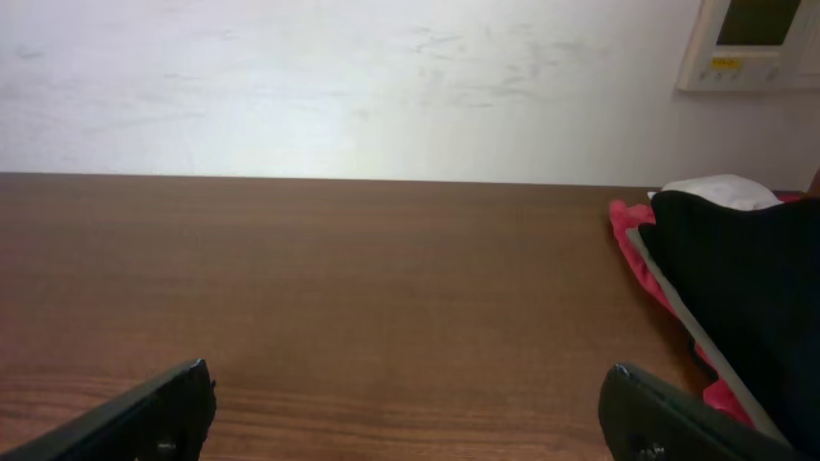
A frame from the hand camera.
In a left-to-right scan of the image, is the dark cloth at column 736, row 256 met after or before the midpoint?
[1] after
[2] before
1
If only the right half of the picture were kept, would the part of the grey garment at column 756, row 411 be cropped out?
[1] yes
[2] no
2
